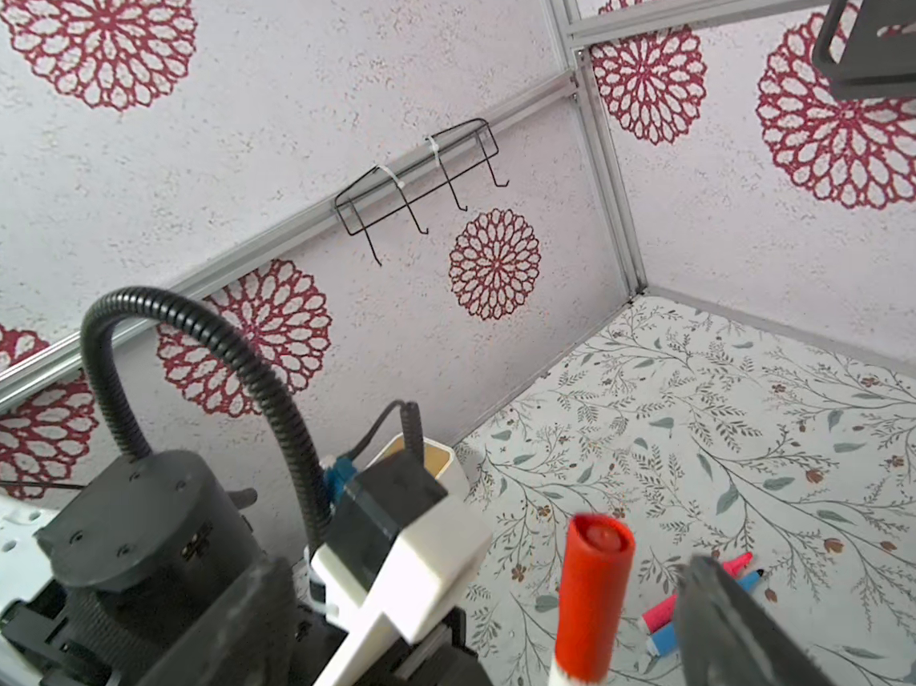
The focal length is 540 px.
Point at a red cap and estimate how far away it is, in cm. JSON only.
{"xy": [602, 545], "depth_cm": 13.9}
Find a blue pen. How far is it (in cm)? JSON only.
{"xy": [661, 645], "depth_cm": 46.5}
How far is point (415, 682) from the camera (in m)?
0.199
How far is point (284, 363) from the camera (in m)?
0.726
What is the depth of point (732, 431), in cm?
63.0
